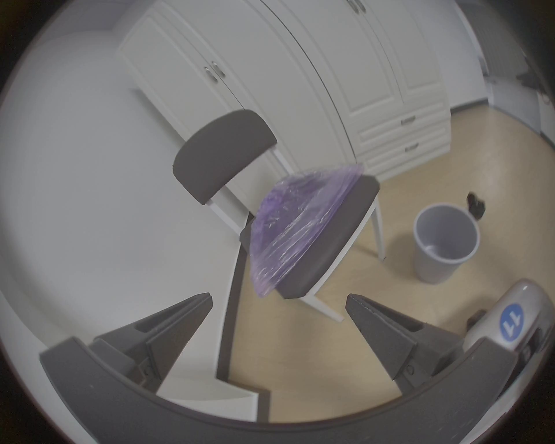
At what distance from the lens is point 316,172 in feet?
1.488

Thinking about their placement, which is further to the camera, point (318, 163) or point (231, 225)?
point (318, 163)

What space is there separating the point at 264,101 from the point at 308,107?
0.724 ft

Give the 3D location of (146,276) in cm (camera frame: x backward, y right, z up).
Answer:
(-52.0, -58.9, -24.2)

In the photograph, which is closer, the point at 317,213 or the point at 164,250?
the point at 317,213

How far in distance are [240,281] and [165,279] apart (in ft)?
1.692

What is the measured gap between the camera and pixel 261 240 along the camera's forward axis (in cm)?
40.6

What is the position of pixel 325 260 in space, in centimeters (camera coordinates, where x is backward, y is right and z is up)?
(-28.8, 9.7, -7.5)

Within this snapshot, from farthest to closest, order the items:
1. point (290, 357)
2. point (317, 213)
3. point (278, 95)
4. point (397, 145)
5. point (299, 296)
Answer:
point (397, 145) > point (278, 95) > point (290, 357) > point (317, 213) > point (299, 296)

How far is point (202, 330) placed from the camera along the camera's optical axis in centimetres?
61.8

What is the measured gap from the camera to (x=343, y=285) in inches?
24.66

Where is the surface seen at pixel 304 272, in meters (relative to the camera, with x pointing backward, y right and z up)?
(-0.289, 0.055, -0.100)

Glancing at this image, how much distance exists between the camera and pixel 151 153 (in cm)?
72.3

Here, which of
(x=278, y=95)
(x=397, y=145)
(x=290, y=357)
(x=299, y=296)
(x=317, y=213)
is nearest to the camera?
(x=299, y=296)

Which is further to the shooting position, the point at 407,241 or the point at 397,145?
the point at 397,145

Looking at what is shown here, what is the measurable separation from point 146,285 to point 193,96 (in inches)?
37.59

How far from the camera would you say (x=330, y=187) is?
36.3 centimetres

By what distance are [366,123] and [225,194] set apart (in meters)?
1.151

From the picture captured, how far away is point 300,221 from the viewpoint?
0.334m

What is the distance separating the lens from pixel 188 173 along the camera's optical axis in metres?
0.435

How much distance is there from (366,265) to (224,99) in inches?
42.21

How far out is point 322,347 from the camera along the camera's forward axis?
0.493 m

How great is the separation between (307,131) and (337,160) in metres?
0.249
